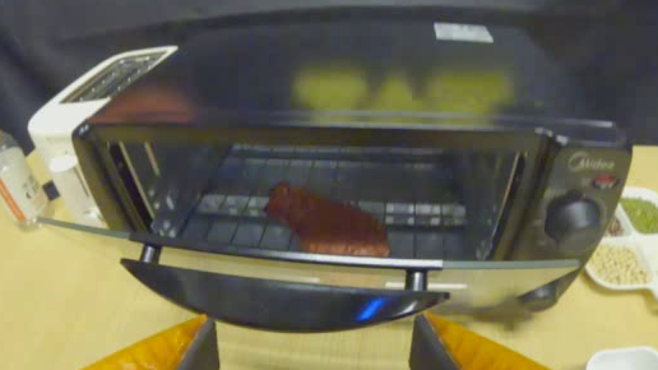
**What depth would a depth sensor at the camera report for the white toaster? Reply in plain English. It may not be in the frame, in which case answer "unknown".**
The white toaster has a depth from the camera of 15.1 in.

**Any idea how far the wooden table seen at <5, 311> is from pixel <361, 333>? Reply in plain English. It may not be in the frame, in which case answer "unknown".**
Between the wooden table seen at <5, 311> and pixel <361, 333>, the distance is 14.3 in.

**Give a pixel on a small white dish, and its distance along the optical axis in inches. It may not be in the frame, in which case answer "unknown".**
<626, 365>, 8.2 in

**For my depth test, please say which of the black toaster oven seen at <565, 177> and pixel <66, 120> is the farther object. Reply in plain English. It may not be in the frame, in which case answer "unknown".**
From the camera's viewpoint, the farther of the black toaster oven seen at <565, 177> and pixel <66, 120> is pixel <66, 120>.

**What's the depth of pixel <605, 338> in this frame? Reply in plain English.**
In this image, the depth of pixel <605, 338> is roughly 10.5 in.

